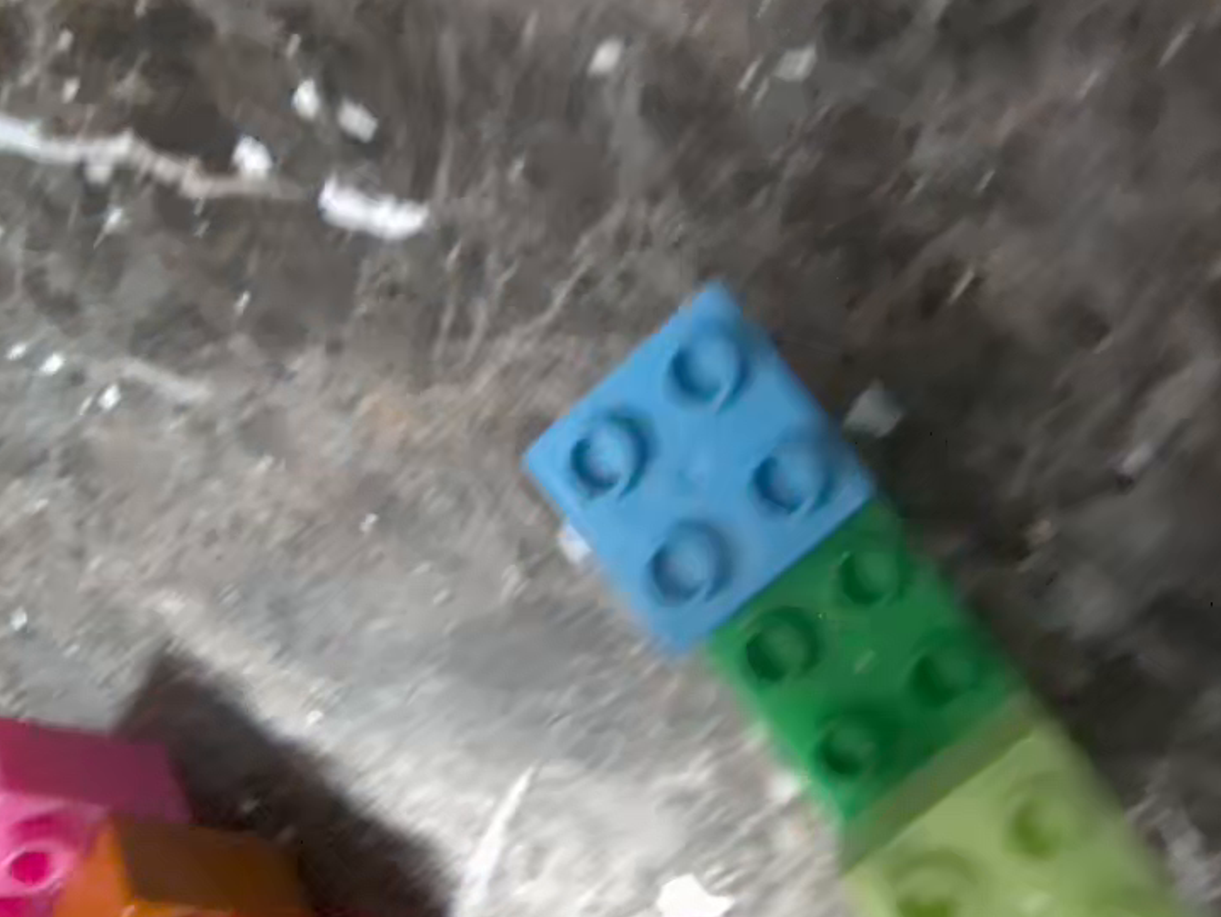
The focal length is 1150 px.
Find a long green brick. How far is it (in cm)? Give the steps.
Position in the image: (856, 657)
Edge pixels: (769, 735), (952, 594)
Span in the image = √((952 − 769)² + (735 − 594)²) = 231 px
True span ≈ 3.1 cm
Depth = focal length × true span / span in the image = 1150 × 3.1 / 231 = 15.4 cm
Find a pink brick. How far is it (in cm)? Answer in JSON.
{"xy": [34, 844], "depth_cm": 17.0}
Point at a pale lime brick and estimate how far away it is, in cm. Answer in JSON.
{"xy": [1026, 904], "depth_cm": 13.9}
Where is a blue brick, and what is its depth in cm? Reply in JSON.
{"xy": [698, 461], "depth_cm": 14.5}
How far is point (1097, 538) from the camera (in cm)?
17.2
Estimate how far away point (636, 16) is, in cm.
17.8
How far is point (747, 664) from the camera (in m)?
0.16
